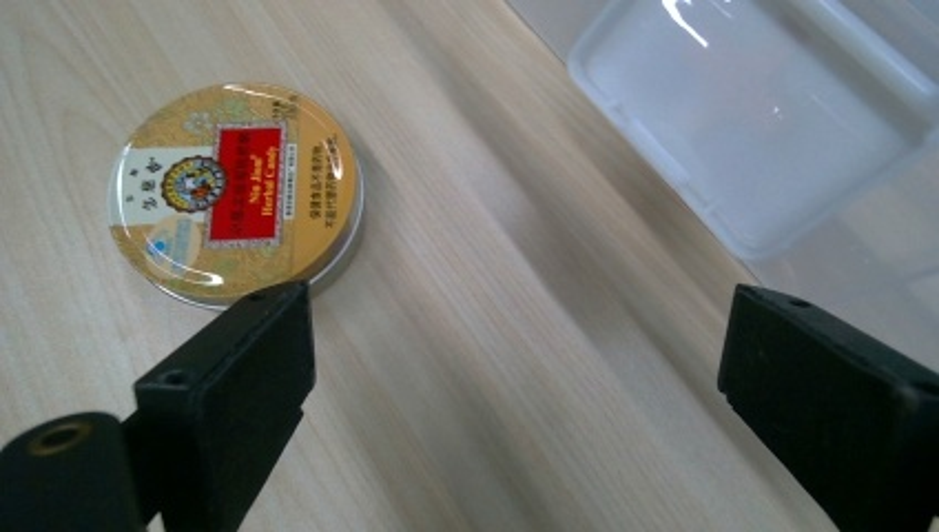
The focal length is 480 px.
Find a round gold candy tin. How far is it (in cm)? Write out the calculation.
Location: (235, 193)
Opposite edges: (112, 225), (356, 159)
Size in the image = √((356 - 112)² + (225 - 159)²) = 253 px
Actual size ≈ 6.9 cm
Distance from the camera = focal length · actual size / size in the image = 480 · 6.9 / 253 = 13.1 cm
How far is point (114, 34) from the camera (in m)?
0.181
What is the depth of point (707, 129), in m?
0.114
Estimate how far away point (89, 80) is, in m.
0.174
